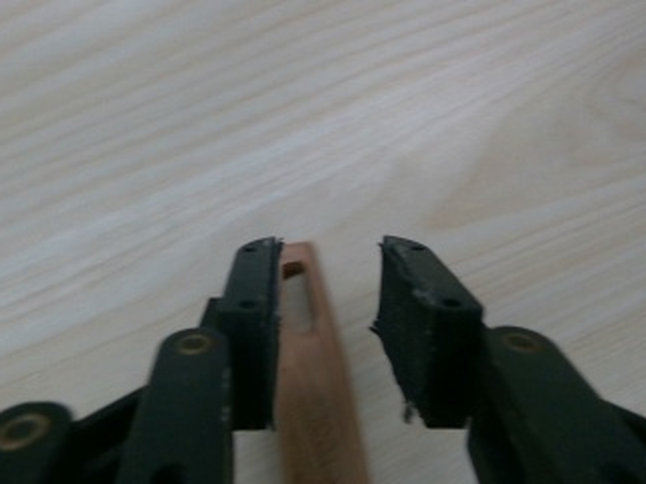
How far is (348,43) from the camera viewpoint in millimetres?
157

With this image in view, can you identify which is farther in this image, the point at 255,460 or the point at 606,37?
the point at 606,37

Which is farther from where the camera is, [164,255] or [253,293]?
[164,255]

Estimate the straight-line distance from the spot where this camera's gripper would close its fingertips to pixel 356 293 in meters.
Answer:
0.033

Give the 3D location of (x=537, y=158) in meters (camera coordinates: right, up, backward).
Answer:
(0.076, 0.030, -0.161)

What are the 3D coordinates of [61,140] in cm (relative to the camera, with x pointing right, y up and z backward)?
(-8.6, 3.4, -13.8)

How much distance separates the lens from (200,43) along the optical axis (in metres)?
0.149

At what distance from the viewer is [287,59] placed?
15.3cm

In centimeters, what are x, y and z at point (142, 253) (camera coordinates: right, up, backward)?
(-5.8, -0.4, -13.7)

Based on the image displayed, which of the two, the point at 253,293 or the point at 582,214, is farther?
the point at 582,214

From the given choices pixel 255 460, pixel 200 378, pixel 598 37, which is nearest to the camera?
pixel 200 378

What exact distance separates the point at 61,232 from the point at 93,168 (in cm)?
2.3

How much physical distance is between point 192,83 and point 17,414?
0.394 feet

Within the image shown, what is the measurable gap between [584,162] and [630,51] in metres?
0.050

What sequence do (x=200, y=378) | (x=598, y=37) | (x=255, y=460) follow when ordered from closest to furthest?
(x=200, y=378), (x=255, y=460), (x=598, y=37)

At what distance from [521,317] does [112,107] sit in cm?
15.4

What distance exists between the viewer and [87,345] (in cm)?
13.0

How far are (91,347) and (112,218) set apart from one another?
0.041 m

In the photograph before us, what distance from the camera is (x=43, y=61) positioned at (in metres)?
0.141

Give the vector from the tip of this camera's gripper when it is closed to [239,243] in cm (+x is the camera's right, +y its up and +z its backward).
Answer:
(-3.0, 0.7, -2.8)

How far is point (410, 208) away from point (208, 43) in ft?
0.297

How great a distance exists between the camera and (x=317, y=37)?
0.511 ft

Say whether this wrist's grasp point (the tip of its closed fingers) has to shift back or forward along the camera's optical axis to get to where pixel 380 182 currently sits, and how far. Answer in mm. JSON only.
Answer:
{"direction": "forward", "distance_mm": 37}

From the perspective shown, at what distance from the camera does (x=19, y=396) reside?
0.125m

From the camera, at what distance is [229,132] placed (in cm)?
14.6

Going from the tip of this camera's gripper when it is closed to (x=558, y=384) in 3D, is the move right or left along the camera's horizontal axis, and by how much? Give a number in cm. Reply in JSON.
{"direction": "right", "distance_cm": 3.1}

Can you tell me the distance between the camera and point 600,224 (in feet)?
0.527
